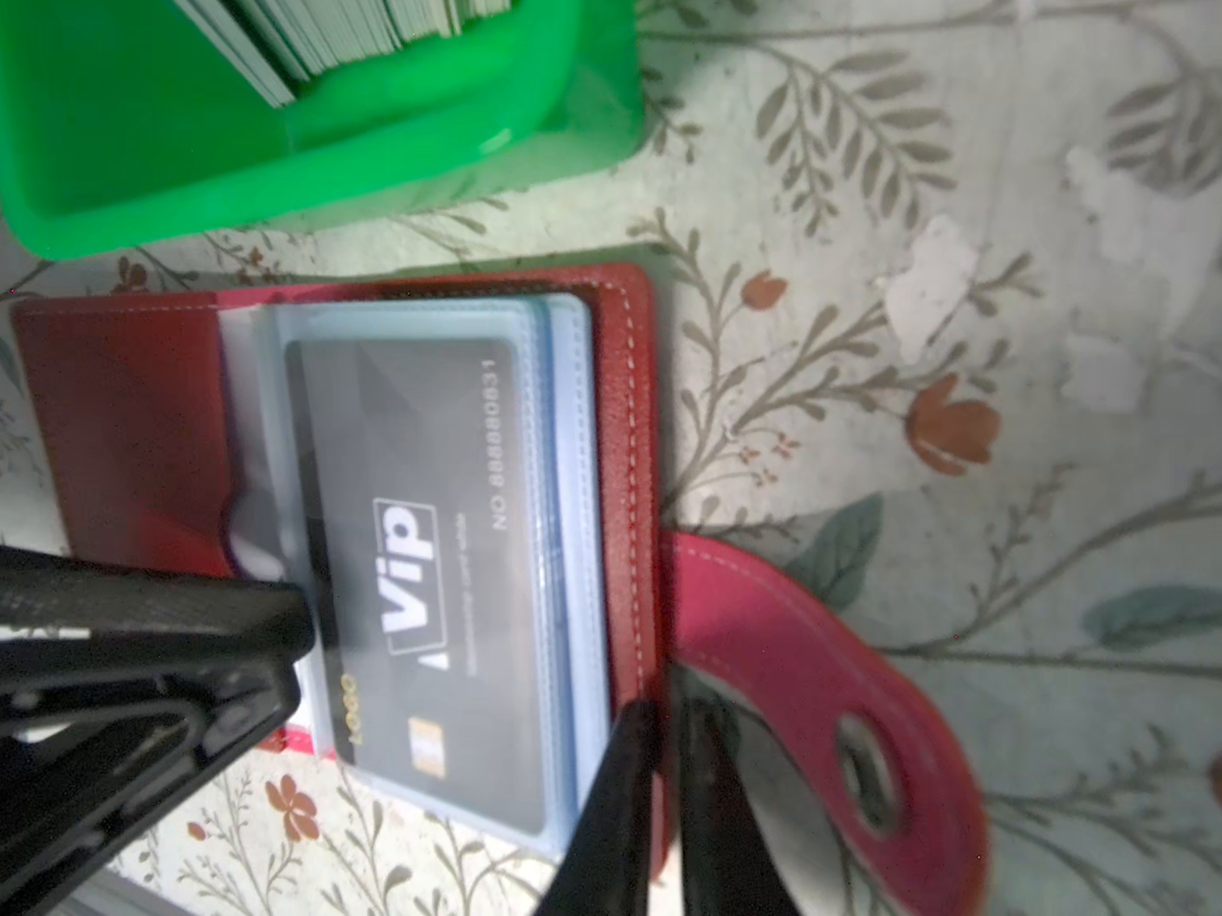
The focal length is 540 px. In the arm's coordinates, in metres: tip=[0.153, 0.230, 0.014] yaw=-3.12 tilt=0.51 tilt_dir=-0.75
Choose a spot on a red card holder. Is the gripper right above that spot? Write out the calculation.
Red card holder: pixel (130, 417)
Where the gripper would land: (667, 722)
Gap right in the image ≈ -0.134 m
Gap up in the image ≈ 0.047 m
Image right, in the arm's axes = (cos(yaw), sin(yaw)) = (cos(-3.12), sin(-3.12)) = (-1.000, -0.022)
Image up, in the arm's axes = (-sin(yaw), cos(yaw)) = (0.022, -1.000)
Move = gap right * image right + gap up * image up = -0.134 * (-1.000, -0.022) + 0.047 * (0.022, -1.000) = (0.135, -0.044) m
Target = tip + move = (0.153, 0.230) + (0.135, -0.044) = (0.288, 0.186) m
Distance to move = sqrt(0.135^2 + (-0.044)^2) = 0.142 m
Lined up (within 0.02 m)? 0.142 >= 0.02, so no
